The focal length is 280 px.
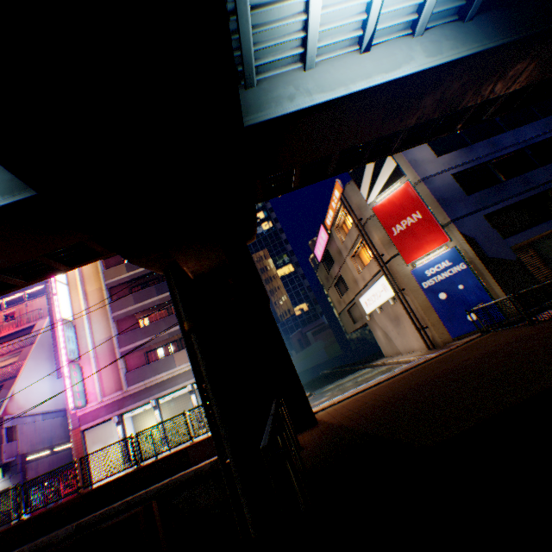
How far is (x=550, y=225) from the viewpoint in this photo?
15.2m

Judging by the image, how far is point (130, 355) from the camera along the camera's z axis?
23.5 metres

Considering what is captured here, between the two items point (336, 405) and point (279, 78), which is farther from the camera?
point (336, 405)

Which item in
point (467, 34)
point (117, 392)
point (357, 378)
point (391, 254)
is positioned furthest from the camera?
point (117, 392)

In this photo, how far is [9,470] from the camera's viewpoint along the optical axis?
20.0 metres

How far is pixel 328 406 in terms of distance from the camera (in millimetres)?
11055

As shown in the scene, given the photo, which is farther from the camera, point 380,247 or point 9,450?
point 9,450

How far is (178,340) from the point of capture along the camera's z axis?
24047 mm

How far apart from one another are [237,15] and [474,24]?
7460 millimetres

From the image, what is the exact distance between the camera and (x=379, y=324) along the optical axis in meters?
22.5

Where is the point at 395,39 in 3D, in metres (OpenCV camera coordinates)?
(3.52, -6.98, 8.13)

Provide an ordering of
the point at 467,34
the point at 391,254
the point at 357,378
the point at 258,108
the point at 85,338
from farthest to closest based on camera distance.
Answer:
the point at 85,338, the point at 357,378, the point at 391,254, the point at 467,34, the point at 258,108

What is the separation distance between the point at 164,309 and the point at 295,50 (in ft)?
74.0

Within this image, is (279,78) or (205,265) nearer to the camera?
(279,78)

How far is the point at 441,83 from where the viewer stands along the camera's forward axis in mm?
8414

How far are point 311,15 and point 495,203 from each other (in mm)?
14611

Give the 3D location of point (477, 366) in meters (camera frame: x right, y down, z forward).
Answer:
(5.37, 2.43, 7.36)

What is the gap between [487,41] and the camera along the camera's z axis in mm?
8023

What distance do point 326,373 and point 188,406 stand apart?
66.7ft

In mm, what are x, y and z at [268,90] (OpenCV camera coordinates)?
(-199, -5048, 7496)

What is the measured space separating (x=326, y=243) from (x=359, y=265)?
4.79 meters

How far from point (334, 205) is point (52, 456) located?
3097cm

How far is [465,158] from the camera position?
16.5 metres
